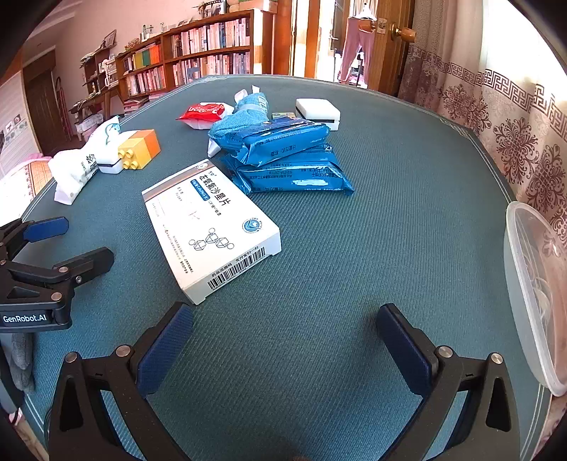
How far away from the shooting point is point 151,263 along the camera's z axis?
0.126 meters

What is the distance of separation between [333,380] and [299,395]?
0.018m

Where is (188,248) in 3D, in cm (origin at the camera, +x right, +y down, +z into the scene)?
(-5.2, 0.4, 11.1)

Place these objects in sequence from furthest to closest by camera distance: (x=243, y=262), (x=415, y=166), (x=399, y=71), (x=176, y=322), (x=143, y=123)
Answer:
(x=399, y=71) → (x=143, y=123) → (x=415, y=166) → (x=243, y=262) → (x=176, y=322)

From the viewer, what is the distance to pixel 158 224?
121 millimetres

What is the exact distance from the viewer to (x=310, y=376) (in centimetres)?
9.1

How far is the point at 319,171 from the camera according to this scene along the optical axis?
155 mm

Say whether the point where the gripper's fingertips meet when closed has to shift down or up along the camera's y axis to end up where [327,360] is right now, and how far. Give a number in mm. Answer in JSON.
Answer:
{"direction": "down", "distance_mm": 23}

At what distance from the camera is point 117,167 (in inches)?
7.27

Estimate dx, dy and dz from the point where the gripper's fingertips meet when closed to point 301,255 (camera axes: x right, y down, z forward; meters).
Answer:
(0.010, -0.027, 0.005)

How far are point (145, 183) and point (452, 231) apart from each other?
0.291 metres

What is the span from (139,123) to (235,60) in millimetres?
1197

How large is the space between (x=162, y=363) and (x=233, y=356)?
37mm

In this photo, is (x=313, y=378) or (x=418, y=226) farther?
(x=418, y=226)

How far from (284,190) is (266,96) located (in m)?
0.273

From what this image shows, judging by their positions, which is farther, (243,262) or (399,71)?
(399,71)

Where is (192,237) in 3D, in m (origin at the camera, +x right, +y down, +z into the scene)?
(-0.052, -0.002, 0.115)

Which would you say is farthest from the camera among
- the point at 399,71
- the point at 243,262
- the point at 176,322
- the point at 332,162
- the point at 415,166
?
the point at 399,71

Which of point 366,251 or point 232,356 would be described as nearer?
point 232,356

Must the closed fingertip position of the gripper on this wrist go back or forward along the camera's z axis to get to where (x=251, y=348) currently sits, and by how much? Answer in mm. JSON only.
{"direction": "back", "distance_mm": 31}

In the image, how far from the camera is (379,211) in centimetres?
15.9

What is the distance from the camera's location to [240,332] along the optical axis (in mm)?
103

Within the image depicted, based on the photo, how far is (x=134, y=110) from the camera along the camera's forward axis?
1.466 metres

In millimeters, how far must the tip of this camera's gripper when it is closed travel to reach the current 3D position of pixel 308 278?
20

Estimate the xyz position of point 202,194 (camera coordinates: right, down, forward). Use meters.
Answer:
(-0.054, -0.031, 0.136)

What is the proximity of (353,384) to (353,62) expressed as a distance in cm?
298.6

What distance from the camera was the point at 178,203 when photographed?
13.2 centimetres
